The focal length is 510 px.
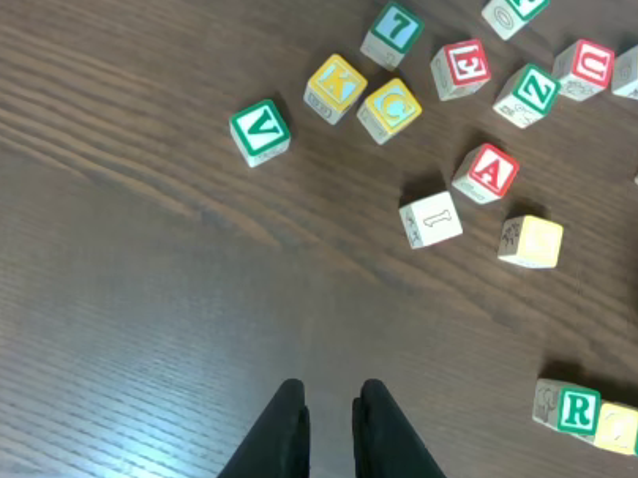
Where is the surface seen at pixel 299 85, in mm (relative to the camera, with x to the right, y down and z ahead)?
(-14, -110, 368)

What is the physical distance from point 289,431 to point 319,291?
11.16 inches

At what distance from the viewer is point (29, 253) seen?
1.095 feet

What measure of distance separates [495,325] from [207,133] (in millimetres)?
247

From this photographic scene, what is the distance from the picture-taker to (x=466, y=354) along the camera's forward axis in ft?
1.206

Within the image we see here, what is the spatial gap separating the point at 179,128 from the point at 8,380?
0.195m

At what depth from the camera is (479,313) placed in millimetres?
371

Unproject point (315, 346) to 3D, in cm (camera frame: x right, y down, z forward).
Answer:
(-0.3, 7.3, 35.4)

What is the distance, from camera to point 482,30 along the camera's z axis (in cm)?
39.1

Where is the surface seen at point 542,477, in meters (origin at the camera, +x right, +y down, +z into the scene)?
(0.161, 0.172, 0.367)

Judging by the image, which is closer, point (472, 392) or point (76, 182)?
point (76, 182)

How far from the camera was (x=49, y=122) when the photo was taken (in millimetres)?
342

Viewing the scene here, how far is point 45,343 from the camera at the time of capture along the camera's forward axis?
0.331 m

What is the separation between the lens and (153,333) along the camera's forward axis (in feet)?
1.116

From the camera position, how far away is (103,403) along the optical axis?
33.2cm

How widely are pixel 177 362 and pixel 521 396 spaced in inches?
9.61

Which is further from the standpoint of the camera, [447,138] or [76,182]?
[447,138]

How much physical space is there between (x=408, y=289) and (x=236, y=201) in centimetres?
13.6

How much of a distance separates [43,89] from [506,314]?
0.359m

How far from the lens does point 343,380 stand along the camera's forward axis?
354mm
